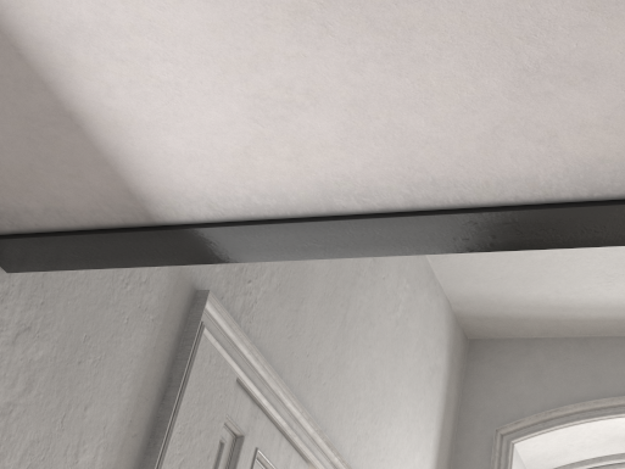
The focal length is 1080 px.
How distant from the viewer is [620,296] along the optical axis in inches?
240

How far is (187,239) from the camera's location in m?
2.61

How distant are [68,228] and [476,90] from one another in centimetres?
117

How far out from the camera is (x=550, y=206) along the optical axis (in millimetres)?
2220

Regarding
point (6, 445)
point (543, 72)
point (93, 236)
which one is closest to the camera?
point (543, 72)

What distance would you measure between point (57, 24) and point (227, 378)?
6.96ft

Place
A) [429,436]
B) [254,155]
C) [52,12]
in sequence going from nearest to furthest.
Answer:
[52,12], [254,155], [429,436]

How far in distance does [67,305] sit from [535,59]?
5.75ft

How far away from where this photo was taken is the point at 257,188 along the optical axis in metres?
2.40

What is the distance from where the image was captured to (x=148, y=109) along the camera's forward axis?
7.35ft

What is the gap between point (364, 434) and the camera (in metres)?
5.17

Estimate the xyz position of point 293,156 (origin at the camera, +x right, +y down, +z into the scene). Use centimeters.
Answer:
(-4, -16, 227)

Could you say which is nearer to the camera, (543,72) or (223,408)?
(543,72)

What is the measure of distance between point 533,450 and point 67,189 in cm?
449

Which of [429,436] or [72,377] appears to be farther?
[429,436]

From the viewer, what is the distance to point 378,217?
2.37 m

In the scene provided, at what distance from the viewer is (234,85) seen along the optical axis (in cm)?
212

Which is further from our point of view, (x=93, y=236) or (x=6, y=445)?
(x=6, y=445)

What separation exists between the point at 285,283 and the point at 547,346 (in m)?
2.68

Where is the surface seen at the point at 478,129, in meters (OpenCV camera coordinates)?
(0.32, -0.20, 2.08)

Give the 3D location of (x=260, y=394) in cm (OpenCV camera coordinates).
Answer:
(-19, 60, 419)

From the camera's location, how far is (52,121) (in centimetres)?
235

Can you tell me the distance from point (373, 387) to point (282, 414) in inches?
40.2
